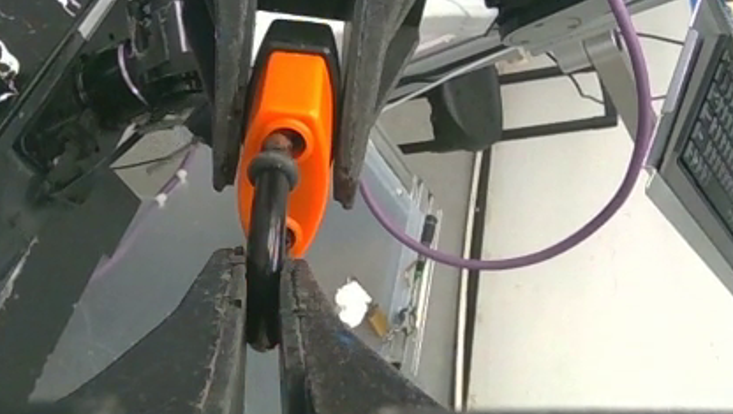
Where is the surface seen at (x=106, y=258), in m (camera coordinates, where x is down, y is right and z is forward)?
(0.040, -0.204, 0.580)

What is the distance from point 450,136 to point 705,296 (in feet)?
3.955

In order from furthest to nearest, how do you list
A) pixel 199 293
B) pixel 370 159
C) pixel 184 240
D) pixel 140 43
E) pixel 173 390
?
pixel 370 159
pixel 184 240
pixel 140 43
pixel 199 293
pixel 173 390

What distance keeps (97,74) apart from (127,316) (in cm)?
19.1

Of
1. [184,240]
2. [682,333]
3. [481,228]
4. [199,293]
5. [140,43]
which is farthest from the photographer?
[481,228]

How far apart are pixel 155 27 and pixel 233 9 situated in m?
0.362

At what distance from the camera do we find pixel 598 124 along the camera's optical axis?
1976mm

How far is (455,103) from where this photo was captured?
69.23 inches

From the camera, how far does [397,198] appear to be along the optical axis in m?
1.033

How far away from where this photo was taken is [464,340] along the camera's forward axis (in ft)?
9.220

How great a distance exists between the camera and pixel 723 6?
0.765 metres

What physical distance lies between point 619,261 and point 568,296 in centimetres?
21.1

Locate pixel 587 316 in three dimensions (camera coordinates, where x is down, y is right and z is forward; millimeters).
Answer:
(362, 726, 2656)

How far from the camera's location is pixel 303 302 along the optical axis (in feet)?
0.369

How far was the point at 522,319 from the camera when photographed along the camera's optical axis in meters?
2.767

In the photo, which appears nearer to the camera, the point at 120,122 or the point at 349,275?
the point at 120,122

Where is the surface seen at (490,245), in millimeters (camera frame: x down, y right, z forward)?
(147, 466, 3015)

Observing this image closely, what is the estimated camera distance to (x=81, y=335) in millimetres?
544

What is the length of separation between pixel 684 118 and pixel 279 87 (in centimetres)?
62.2

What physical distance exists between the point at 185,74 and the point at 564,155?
2.780m

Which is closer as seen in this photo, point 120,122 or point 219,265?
point 219,265

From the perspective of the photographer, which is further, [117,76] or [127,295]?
[127,295]

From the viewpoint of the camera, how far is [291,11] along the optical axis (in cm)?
22.9
